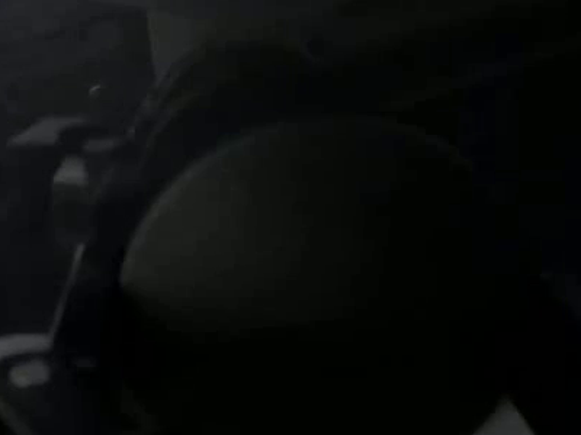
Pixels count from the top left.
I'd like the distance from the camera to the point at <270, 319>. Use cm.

Roughly 14.6cm from the viewpoint.

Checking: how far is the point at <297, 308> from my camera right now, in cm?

Roughly 14.6cm from the viewpoint.

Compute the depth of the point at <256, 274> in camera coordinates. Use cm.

Depth: 14.5cm.

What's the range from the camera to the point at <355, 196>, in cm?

About 14.6cm from the camera.

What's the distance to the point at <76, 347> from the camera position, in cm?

Its depth is about 12.7cm.

